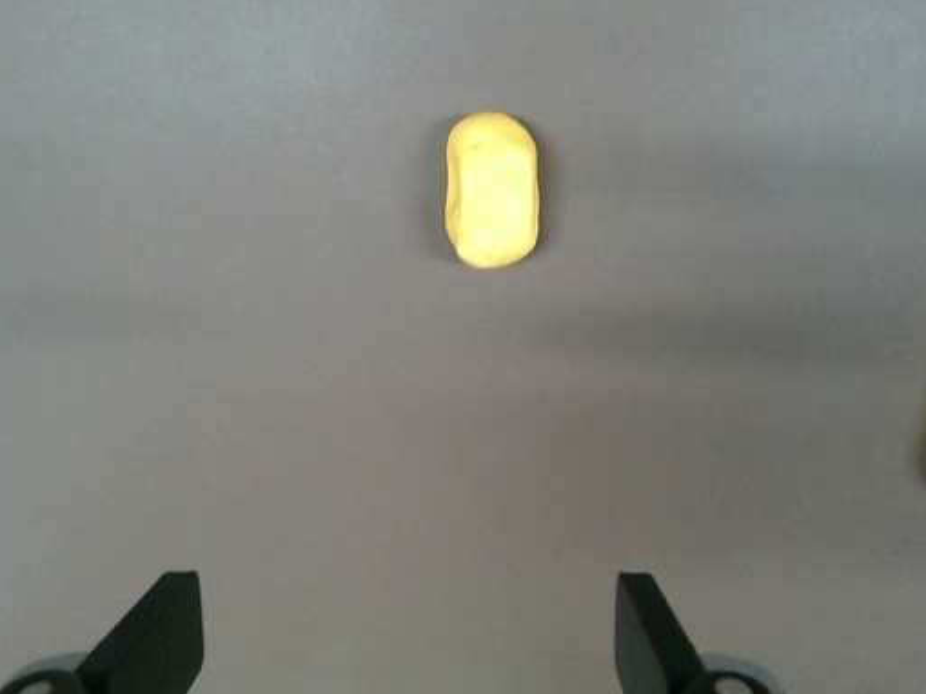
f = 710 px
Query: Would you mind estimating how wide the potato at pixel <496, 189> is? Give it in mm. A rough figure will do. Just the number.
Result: 56
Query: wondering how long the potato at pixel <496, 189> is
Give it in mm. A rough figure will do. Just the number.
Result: 91
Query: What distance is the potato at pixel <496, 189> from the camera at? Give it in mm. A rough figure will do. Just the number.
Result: 409
